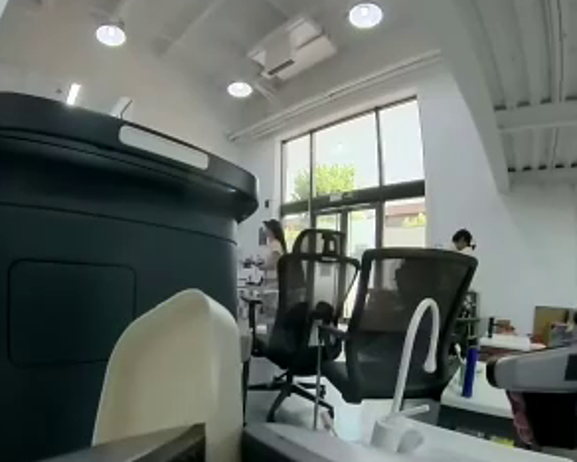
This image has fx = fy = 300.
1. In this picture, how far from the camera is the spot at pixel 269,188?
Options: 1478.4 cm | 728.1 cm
728.1 cm
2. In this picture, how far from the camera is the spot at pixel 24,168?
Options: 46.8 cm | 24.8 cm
24.8 cm
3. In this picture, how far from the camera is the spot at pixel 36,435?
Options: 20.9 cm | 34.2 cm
20.9 cm
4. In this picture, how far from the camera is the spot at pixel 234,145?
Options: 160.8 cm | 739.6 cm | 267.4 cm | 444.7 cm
739.6 cm
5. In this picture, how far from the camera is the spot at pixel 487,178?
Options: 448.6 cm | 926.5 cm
448.6 cm
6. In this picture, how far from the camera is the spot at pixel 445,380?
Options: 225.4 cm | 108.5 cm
108.5 cm
